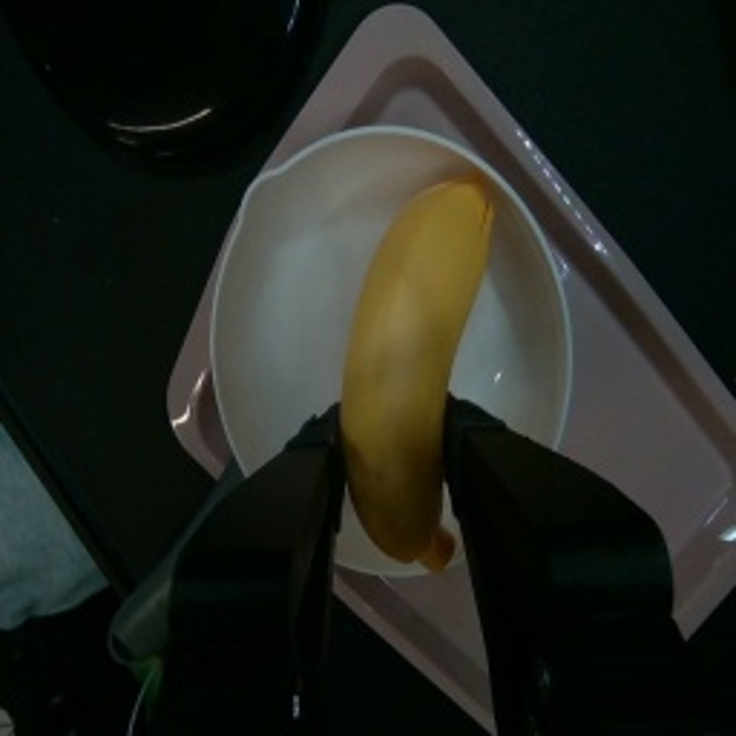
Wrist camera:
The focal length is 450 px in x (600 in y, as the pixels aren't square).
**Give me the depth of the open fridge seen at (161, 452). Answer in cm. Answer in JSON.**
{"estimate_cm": null}

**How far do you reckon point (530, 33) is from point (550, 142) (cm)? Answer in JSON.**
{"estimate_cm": 2.7}

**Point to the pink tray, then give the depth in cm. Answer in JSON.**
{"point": [619, 303], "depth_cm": 15.5}

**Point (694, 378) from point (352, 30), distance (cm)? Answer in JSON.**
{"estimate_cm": 14.6}

